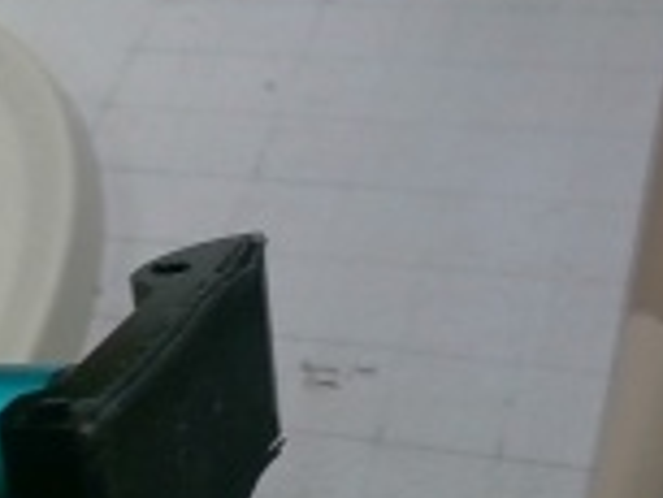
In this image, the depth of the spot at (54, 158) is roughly 23.6 cm.
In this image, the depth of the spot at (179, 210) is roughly 23.0 cm.
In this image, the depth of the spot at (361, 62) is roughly 24.0 cm.
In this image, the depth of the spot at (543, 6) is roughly 23.3 cm.
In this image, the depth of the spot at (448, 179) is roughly 21.2 cm.
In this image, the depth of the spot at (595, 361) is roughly 17.8 cm.
